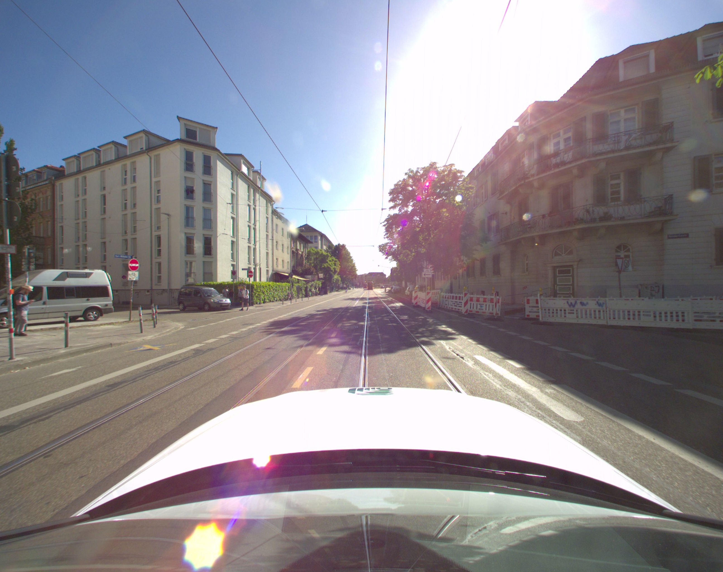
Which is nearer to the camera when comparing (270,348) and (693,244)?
(270,348)

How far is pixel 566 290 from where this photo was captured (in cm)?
1573

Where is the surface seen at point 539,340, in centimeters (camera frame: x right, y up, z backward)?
(476, -151, -748)

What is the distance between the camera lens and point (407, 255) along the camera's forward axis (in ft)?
114

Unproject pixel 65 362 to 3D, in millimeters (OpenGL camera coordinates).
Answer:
(-6693, -1703, -6020)

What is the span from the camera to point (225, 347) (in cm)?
694

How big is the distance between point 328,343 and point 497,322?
7.46 m

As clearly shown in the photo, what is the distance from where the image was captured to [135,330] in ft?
33.1

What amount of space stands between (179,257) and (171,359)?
24497 millimetres

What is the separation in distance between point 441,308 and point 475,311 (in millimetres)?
4125

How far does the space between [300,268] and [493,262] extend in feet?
131

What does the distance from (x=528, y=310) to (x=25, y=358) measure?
61.3ft

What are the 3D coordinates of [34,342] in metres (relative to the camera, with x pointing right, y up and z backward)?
(-9.47, -1.64, -7.71)

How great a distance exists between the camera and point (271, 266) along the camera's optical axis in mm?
43099

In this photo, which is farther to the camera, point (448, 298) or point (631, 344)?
point (448, 298)

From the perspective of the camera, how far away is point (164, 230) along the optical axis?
26679 millimetres

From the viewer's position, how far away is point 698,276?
12.5 metres

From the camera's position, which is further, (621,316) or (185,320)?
(185,320)

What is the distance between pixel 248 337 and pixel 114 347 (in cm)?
342

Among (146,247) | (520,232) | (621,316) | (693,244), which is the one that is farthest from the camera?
(146,247)

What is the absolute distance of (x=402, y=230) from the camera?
24.5 m

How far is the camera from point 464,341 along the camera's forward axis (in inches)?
285

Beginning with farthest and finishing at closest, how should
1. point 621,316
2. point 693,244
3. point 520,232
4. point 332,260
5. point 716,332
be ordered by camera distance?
point 332,260 > point 520,232 > point 693,244 > point 621,316 > point 716,332
